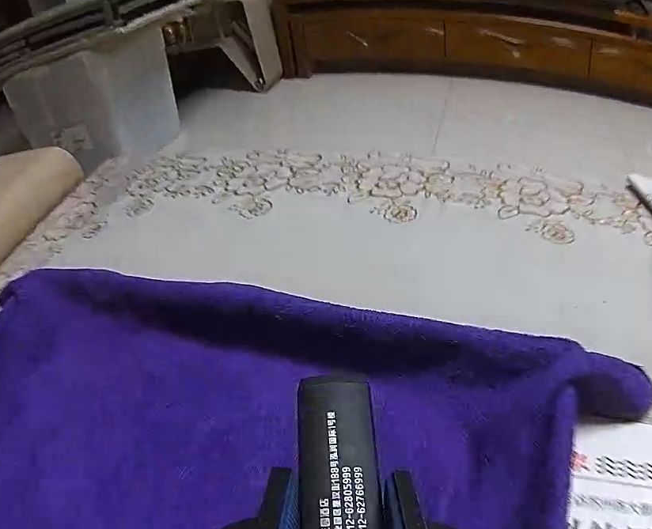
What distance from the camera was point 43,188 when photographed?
17.50 inches

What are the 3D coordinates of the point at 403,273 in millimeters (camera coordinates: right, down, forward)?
(47, 5, 296)

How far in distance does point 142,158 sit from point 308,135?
3.459 feet

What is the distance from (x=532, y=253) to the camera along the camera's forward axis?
0.985 feet

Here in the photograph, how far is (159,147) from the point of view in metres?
1.601

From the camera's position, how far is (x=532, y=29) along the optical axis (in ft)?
5.169

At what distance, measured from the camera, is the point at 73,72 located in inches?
47.39

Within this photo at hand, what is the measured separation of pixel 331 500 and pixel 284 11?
2.053 meters

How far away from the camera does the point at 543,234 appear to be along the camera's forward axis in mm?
314

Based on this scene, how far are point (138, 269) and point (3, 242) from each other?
18.5 cm

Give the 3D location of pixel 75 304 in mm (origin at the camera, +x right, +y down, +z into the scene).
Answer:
(-161, 20, 285)

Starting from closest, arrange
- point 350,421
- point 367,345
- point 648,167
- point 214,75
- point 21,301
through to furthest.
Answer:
point 350,421 → point 367,345 → point 21,301 → point 648,167 → point 214,75

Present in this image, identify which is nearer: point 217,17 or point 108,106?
point 108,106

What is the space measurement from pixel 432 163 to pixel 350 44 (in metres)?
1.651

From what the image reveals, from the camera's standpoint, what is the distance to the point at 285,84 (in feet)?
6.420

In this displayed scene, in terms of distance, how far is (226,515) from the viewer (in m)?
0.182

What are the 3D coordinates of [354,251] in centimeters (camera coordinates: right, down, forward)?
(1.9, -0.8, 31.9)

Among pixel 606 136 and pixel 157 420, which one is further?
pixel 606 136

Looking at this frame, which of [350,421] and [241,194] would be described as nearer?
[350,421]

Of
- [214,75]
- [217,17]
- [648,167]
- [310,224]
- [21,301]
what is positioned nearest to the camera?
[21,301]

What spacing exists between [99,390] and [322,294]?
142mm

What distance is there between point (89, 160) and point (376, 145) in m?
0.929

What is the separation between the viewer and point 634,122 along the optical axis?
1472 millimetres
